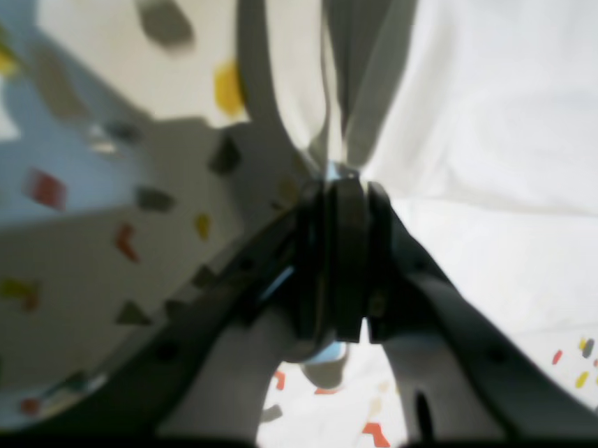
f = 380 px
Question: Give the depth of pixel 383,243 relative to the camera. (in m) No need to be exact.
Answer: I'd say 0.09 m.

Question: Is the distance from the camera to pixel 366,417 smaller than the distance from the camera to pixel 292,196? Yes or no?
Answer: no

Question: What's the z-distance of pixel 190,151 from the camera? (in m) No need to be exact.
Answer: 0.13 m.

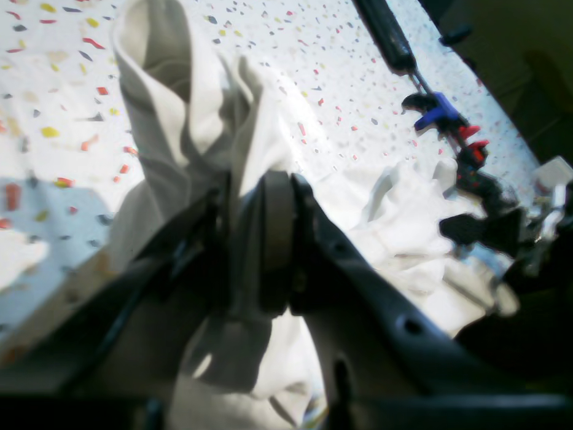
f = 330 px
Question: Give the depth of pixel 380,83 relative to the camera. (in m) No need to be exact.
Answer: I'd say 0.58 m.

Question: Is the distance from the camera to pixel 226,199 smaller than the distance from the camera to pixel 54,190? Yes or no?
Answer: yes

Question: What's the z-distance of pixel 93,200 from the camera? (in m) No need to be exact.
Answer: 0.24 m.

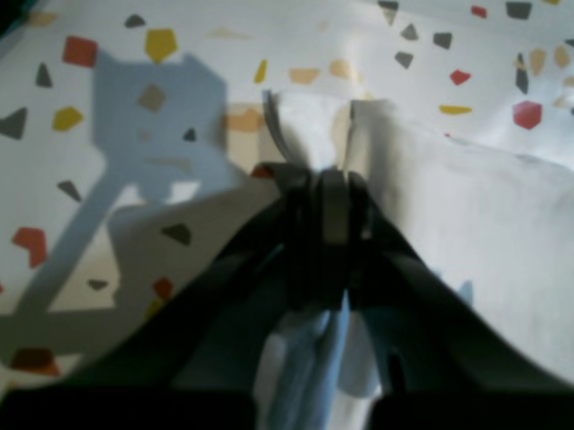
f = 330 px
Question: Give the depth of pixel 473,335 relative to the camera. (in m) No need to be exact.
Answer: I'd say 0.05 m.

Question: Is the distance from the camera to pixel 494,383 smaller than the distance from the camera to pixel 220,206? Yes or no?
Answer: yes

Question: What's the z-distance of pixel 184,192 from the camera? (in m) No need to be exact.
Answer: 0.13 m.

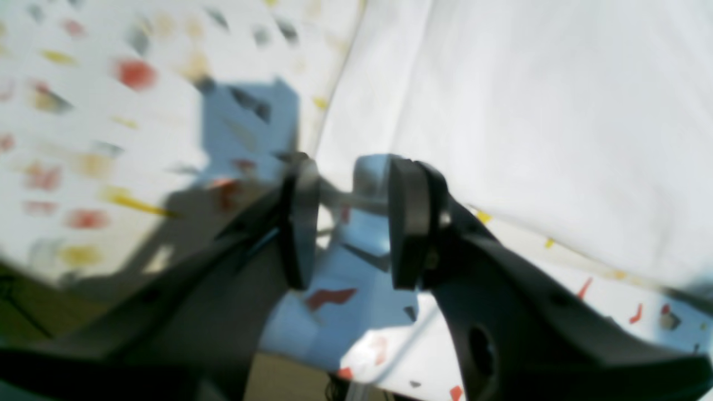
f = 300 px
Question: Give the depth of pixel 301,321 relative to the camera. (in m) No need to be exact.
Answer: I'd say 0.13 m.

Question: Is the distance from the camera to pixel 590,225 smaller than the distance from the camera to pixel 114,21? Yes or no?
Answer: no

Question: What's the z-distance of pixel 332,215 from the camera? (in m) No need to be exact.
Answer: 0.14 m.

